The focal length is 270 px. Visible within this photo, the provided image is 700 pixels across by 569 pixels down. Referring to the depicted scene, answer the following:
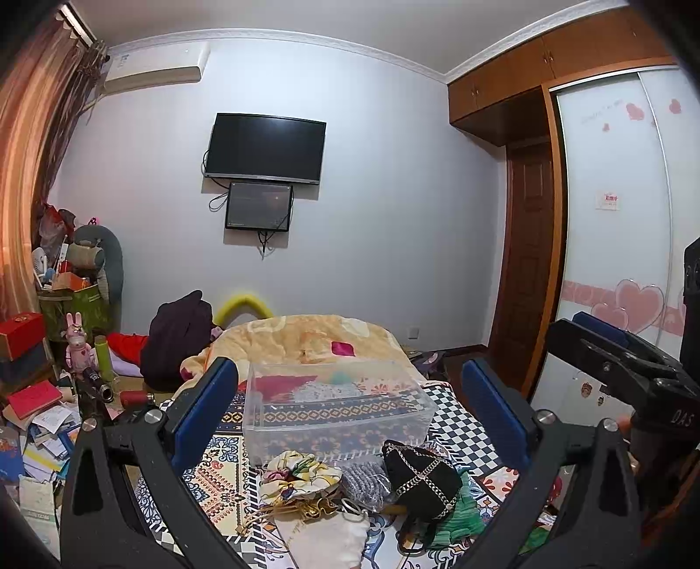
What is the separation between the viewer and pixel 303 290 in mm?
1755

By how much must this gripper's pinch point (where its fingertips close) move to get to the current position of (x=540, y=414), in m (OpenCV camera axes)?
(0.060, 0.007, -0.069)

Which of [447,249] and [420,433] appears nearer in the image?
[420,433]

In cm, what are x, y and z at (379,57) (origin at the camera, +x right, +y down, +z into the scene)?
(23.3, -182.2, 161.0)

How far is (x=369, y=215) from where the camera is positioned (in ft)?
5.96

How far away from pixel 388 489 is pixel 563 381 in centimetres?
138.2

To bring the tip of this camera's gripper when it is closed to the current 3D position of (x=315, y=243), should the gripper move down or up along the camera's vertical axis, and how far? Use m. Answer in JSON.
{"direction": "up", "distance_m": 0.292}

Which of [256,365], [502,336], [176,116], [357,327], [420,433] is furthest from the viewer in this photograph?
[502,336]

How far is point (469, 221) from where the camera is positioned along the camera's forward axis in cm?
212.0

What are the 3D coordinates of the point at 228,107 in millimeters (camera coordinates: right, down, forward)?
(-808, -1152, 1364)

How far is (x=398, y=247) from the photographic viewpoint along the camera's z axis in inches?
75.91

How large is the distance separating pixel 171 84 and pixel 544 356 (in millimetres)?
2960

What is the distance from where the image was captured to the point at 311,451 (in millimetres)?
289

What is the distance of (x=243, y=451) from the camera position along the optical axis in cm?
29.5

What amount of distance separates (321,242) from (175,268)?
3.213 ft

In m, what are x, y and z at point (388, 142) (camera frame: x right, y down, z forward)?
(0.277, -1.020, 1.766)

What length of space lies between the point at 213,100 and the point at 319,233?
121.6 centimetres

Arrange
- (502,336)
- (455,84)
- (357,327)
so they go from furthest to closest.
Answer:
(502,336) → (455,84) → (357,327)

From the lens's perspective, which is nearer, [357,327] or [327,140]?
[357,327]

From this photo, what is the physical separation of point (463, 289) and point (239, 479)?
7.453 feet

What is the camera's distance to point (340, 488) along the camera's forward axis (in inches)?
8.83

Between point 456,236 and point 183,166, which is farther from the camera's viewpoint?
point 456,236

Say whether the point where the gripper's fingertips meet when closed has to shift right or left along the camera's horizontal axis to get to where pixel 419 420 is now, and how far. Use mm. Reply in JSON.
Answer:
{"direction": "right", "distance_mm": 93}

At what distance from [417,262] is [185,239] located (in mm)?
1643

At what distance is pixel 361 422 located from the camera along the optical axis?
0.30 m

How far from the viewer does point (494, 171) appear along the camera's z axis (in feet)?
7.05

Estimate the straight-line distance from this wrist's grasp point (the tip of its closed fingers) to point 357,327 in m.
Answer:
0.95
